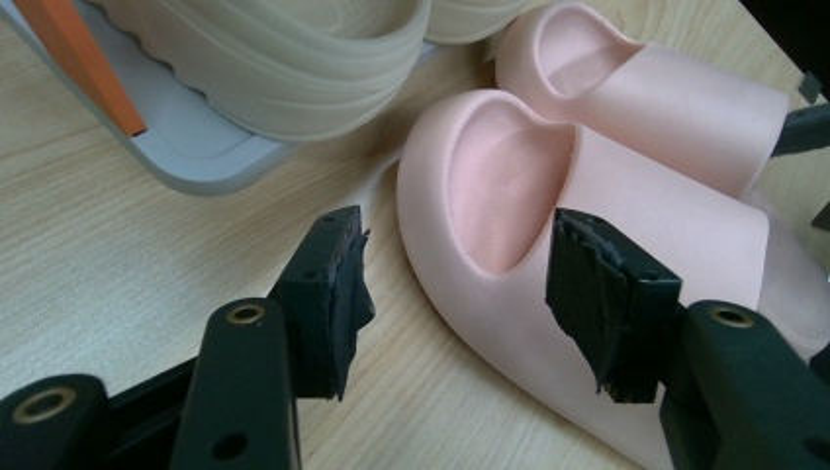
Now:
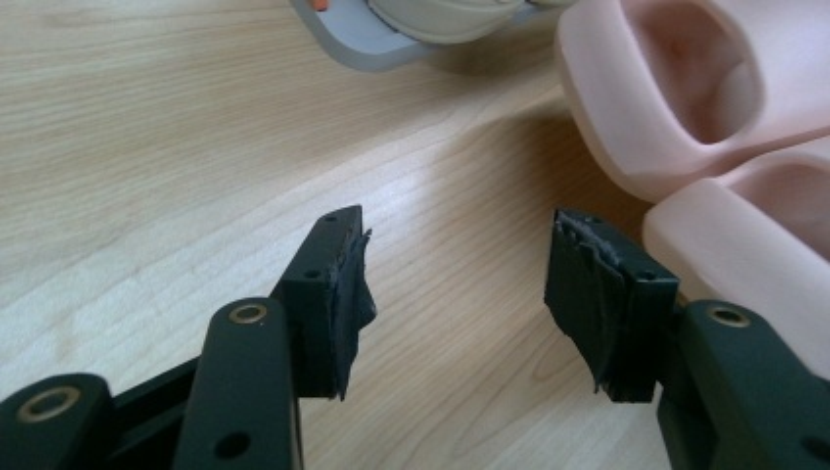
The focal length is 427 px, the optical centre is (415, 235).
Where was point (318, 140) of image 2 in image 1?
[162, 318]
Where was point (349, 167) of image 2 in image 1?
hidden
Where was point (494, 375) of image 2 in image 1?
out of view
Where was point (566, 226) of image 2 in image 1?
on the gripper
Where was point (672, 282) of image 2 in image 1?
on the gripper
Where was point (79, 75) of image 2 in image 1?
out of view
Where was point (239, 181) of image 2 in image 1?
hidden
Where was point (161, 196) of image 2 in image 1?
out of view
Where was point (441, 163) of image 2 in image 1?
hidden
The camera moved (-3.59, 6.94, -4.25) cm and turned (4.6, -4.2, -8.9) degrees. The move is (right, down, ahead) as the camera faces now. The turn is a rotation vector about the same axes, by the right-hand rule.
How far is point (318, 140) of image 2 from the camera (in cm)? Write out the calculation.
In image 1: (162, 318)
Lens distortion: small
Corrected for the turn = (162, 318) rotated by (-4.6, 4.2, 8.9) degrees = (187, 313)
Disparity in y = 313 − 140 = 173 px
Pixels from centre = 313 − 235 = 78 px
Depth = (focal length × move down − pixels from centre × move ahead) / disparity = (427 × 6.94 − 78 × (-4.25)) / 173 = (2963.38 − (-331.5)) / 173 = 3294.88 / 173 = 19.0 cm
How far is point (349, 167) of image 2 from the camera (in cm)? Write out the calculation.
In image 1: hidden, so can't triangulate
Depth by eye ≈ 19.0 cm
